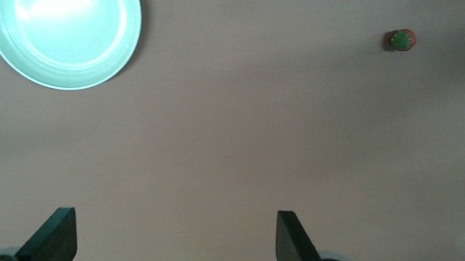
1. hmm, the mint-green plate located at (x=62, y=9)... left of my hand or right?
left
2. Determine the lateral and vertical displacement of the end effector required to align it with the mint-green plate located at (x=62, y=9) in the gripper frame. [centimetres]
17.1 to the left, then 15.8 up
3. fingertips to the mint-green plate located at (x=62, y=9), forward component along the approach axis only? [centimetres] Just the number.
30.1
